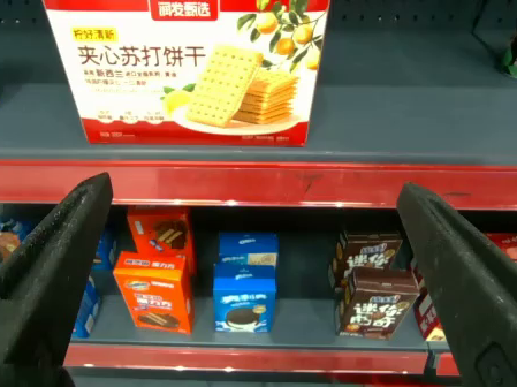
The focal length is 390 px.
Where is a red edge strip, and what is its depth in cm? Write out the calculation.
Position in the image: (195, 183)
Edge pixels: (224, 162), (224, 204)
Span in pixels = 204 − 162 = 42 px
True span ≈ 4.0 cm
Depth = focal length × true span ÷ span in pixels = 390 × 4.0 ÷ 42 = 37.1 cm
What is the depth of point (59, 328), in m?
0.091
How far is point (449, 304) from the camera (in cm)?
10.0
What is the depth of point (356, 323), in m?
0.626
